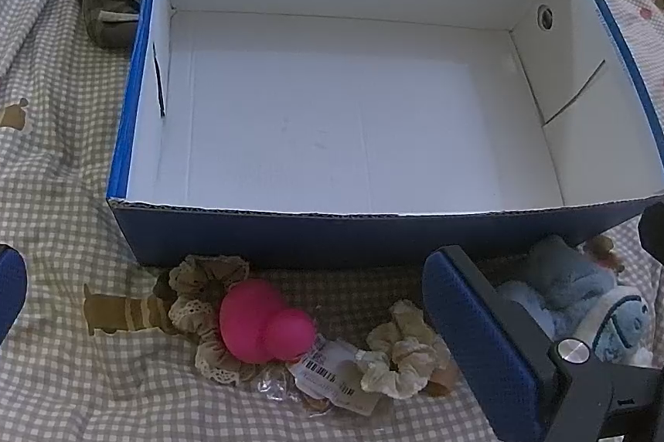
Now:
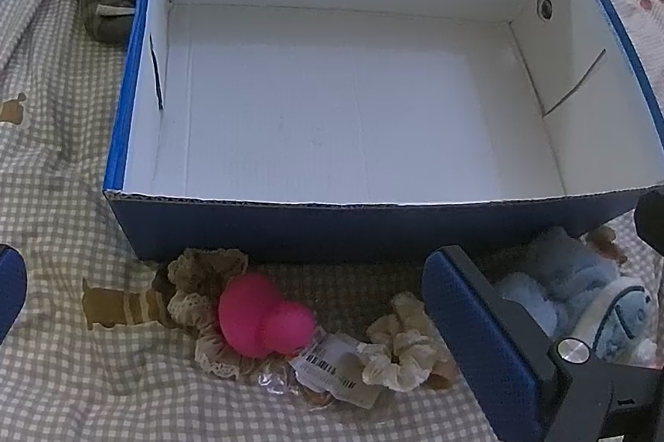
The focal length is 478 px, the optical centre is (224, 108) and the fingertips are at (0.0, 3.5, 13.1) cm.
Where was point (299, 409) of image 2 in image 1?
[298, 415]
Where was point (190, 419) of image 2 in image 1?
[191, 425]
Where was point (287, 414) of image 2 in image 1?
[286, 420]
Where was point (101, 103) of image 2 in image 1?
[103, 109]
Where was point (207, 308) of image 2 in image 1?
[208, 315]
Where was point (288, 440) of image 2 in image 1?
out of view
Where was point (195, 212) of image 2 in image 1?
[198, 221]
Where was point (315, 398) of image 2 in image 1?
[315, 404]
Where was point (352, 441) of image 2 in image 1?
out of view
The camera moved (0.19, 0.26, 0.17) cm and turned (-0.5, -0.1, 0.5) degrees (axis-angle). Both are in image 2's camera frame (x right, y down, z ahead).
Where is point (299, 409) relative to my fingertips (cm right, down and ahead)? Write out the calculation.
In image 1: (298, 415)
Lens distortion: too large to triangulate
Depth by eye: about 20.4 cm
Right of the camera: about 3.8 cm
Down from the camera: about 15.2 cm
From the fingertips = (right, down, depth) - fingertips = (3.8, 15.2, 20.4) - (0.0, 3.5, 13.1) = (3.8, 11.7, 7.3) cm
Would closing now pinch that exact spot? no
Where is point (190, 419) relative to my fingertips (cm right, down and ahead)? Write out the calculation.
In image 1: (191, 425)
Lens distortion: too large to triangulate
Depth by eye: about 19.0 cm
Right of the camera: about -1.6 cm
Down from the camera: about 14.7 cm
From the fingertips = (right, down, depth) - fingertips = (-1.6, 14.7, 19.0) - (0.0, 3.5, 13.1) = (-1.6, 11.2, 5.9) cm
Would closing now pinch that exact spot? no
